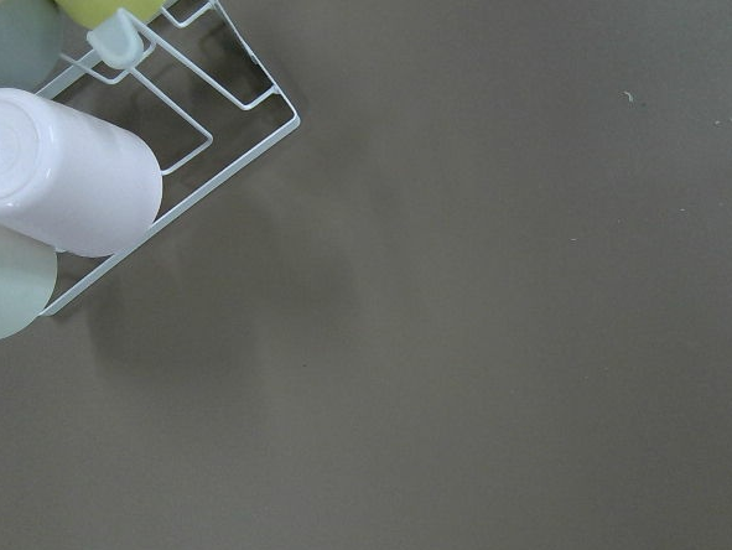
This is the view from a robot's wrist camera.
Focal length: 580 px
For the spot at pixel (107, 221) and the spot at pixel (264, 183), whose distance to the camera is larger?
the spot at pixel (264, 183)
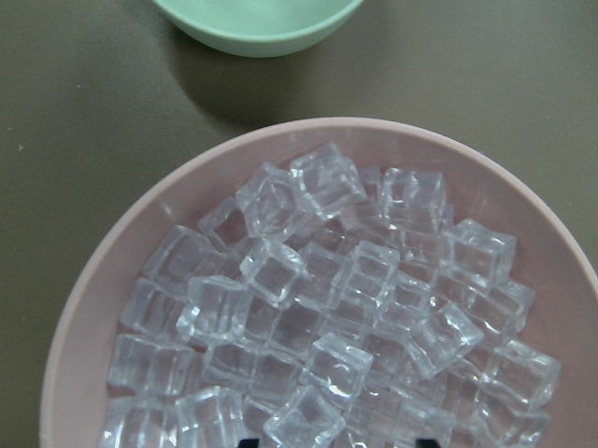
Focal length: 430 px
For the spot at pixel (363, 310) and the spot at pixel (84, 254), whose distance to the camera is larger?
the spot at pixel (84, 254)
